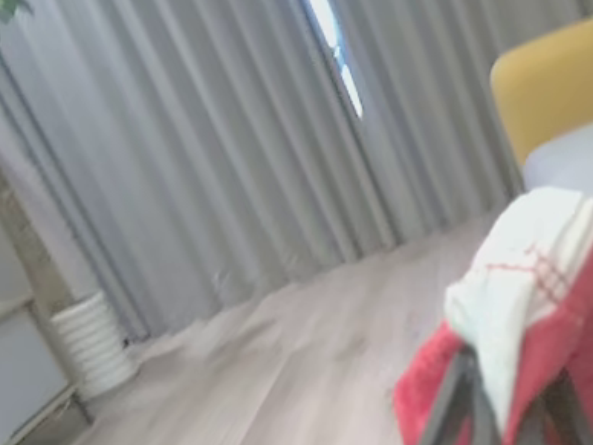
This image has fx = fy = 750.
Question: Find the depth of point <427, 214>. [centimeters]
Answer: approx. 351 cm

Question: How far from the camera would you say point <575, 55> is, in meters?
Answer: approx. 2.44 m

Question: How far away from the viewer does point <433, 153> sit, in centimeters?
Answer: approx. 347 cm

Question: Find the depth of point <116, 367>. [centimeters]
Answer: approx. 312 cm

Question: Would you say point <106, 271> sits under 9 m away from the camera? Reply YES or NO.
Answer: YES

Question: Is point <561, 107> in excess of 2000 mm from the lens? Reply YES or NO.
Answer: YES

